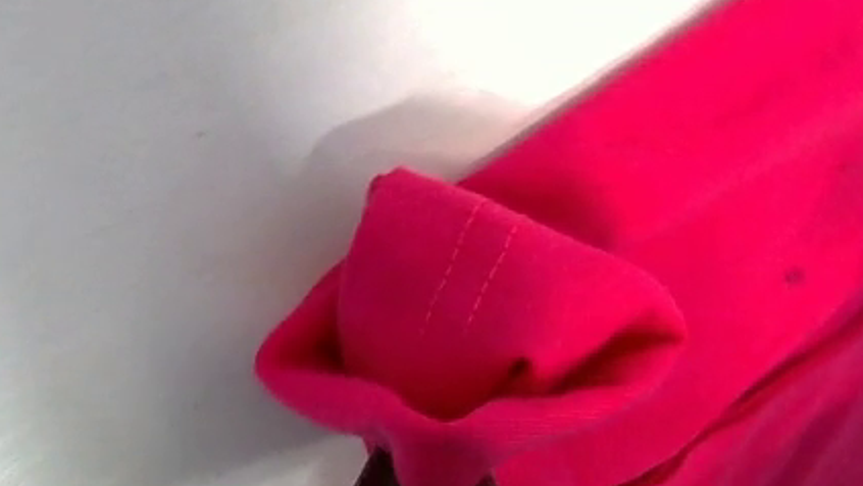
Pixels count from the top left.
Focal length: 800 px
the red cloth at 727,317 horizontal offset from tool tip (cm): 6.4 to the right
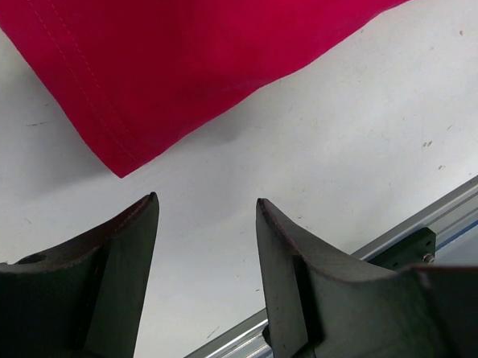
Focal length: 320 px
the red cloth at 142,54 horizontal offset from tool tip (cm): 2.8 to the left
